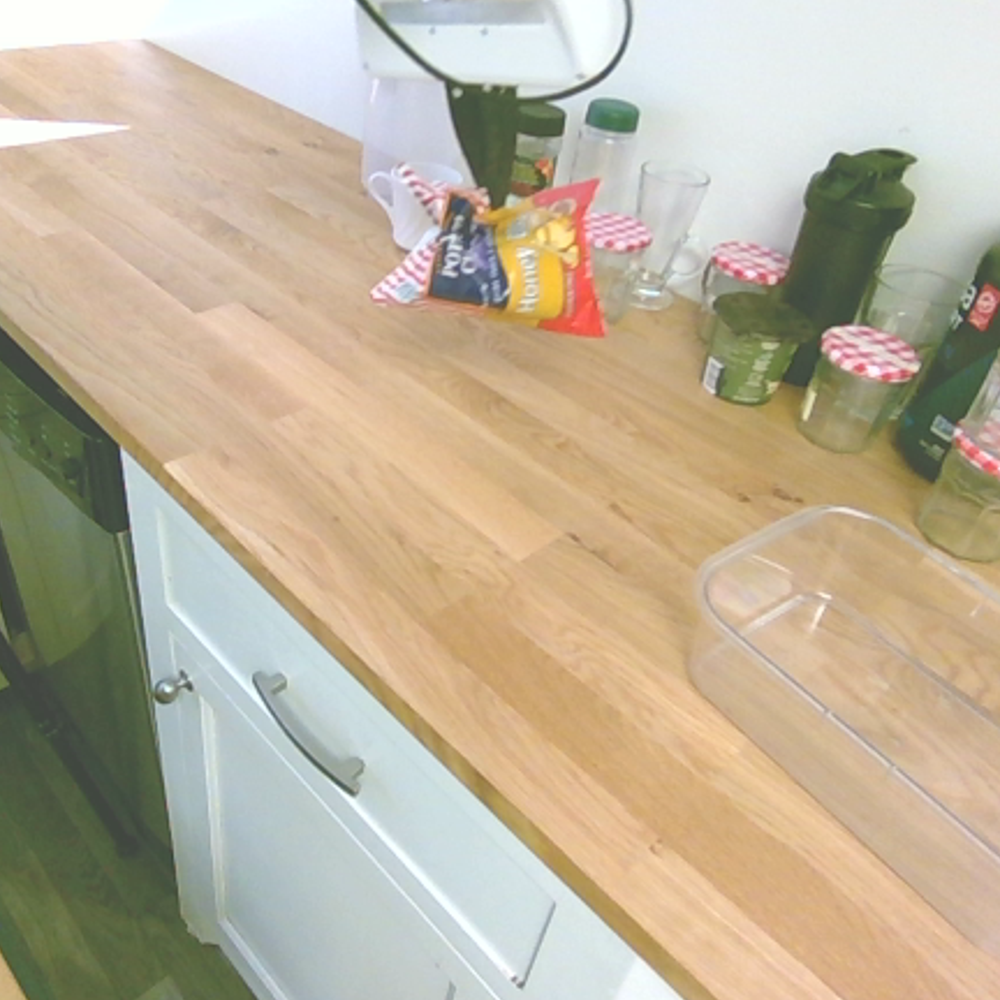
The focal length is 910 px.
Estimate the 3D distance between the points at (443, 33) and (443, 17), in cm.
1.0
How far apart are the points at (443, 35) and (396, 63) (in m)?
0.052
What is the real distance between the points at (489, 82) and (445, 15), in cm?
5.3
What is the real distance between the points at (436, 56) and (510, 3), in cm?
7.5
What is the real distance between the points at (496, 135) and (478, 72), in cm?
4.6
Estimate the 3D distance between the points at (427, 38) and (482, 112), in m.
0.063
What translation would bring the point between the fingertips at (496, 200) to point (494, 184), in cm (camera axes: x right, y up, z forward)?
-0.4, 0.5, -2.3
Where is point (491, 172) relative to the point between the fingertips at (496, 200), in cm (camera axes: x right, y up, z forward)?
-0.6, 1.2, -2.8
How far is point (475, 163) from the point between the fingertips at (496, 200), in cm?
3.6
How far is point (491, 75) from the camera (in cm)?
61.6
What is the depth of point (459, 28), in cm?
61.1
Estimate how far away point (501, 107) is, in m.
0.639
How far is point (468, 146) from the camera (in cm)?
67.5
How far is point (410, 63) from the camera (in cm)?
65.4
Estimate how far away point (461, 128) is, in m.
0.669
